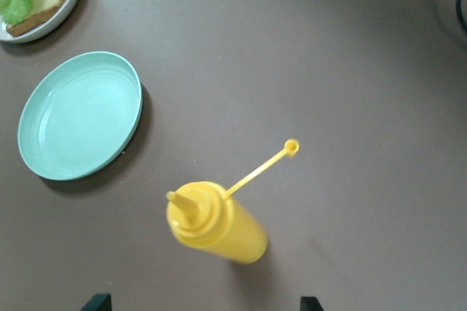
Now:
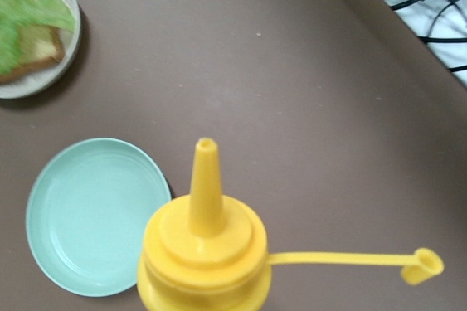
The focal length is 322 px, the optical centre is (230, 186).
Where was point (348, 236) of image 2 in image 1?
[309, 104]
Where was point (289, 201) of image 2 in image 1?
[250, 83]
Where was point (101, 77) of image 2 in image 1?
[95, 19]
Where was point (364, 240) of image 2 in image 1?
[324, 105]
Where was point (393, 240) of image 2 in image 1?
[354, 101]
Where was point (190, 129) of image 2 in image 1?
[164, 43]
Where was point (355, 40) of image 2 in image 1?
out of view
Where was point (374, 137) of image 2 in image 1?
[329, 19]
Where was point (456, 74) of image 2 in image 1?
out of view
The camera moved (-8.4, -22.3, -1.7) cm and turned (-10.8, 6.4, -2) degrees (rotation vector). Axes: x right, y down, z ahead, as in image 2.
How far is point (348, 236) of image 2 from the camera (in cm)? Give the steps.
Match in image 1: (309, 104)
Lens distortion: small
Corrected for the turn = (309, 104) rotated by (10.8, -6.4, 2) degrees = (280, 40)
Shift in y = 40 - 236 = -196 px
Pixels from centre = 40 - 186 = -146 px
Depth = (focal length * move down - pixels from centre * move ahead) / shift = (322 * (-22.3) - (-146) * (-1.7)) / (-196) = (-7180.6 - 248.2) / (-196) = -7428.8 / (-196) = 37.9 cm
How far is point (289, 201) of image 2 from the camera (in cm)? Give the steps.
Match in image 1: (250, 83)
Lens distortion: small
Corrected for the turn = (250, 83) rotated by (10.8, -6.4, 2) degrees = (219, 11)
Shift in y = 11 - 201 = -190 px
Pixels from centre = 11 - 186 = -175 px
Depth = (focal length * move down - pixels from centre * move ahead) / shift = (322 * (-22.3) - (-175) * (-1.7)) / (-190) = (-7180.6 - 297.5) / (-190) = -7478.1 / (-190) = 39.4 cm
